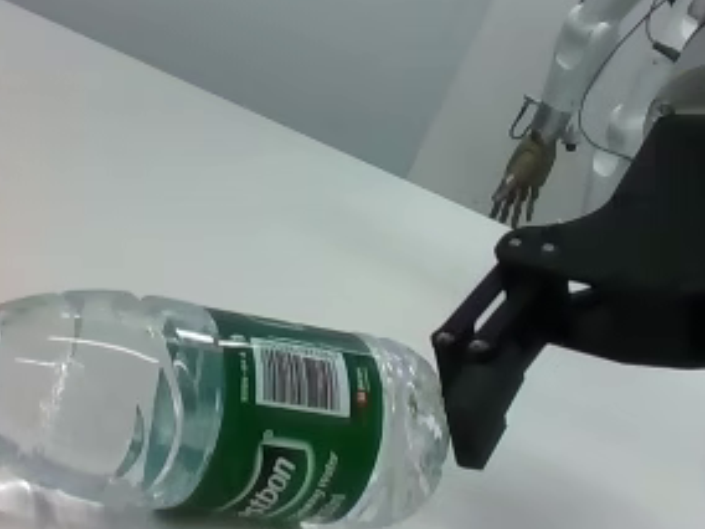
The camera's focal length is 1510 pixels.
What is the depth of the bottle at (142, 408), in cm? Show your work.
Actual size ≈ 5.7 cm
Edge pixels: (128, 501), (159, 300)
Size in the image = √((159 − 128)² + (501 − 300)²) = 203 px
Distance = focal length × actual size ÷ size in the image = 1510 × 5.7 ÷ 203 = 42.4 cm
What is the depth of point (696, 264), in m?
0.413
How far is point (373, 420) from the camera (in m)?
0.445
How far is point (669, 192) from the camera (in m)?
0.445
